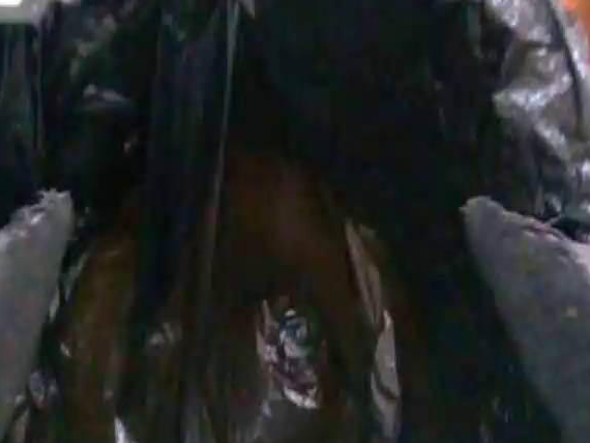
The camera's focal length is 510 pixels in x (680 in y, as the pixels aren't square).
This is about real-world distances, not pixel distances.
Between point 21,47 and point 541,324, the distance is 6.3 in.
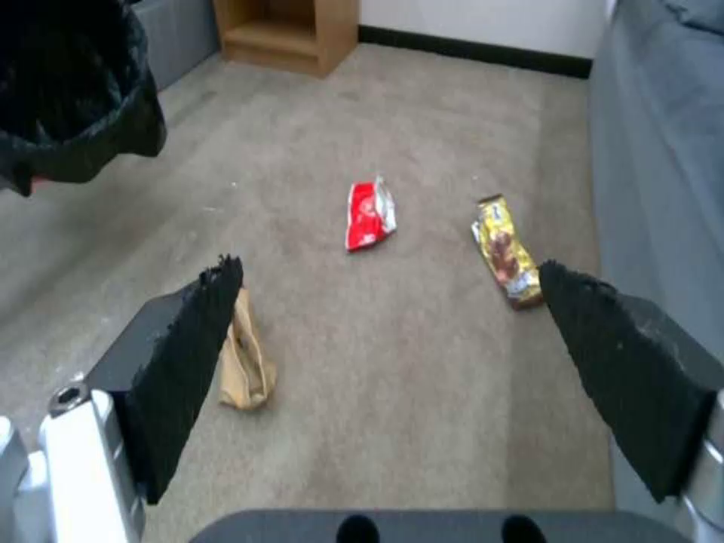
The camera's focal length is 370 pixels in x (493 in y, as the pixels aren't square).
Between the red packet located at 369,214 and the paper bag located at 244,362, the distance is 13.3 in.
